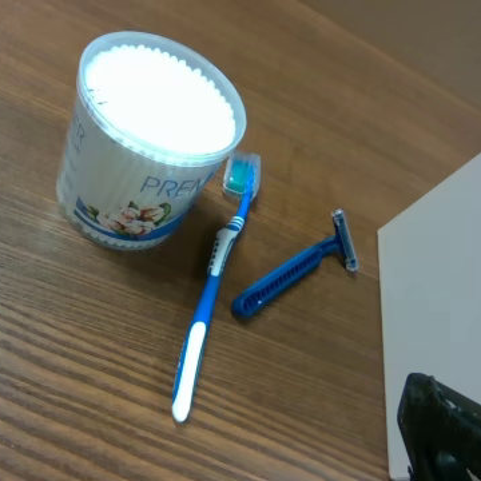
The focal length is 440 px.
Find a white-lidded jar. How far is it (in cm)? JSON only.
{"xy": [159, 119], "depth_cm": 19.2}
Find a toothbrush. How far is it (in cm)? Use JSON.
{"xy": [242, 167], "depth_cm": 30.5}
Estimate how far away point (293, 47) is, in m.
0.459
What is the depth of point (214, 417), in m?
0.211
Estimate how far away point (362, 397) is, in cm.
25.1
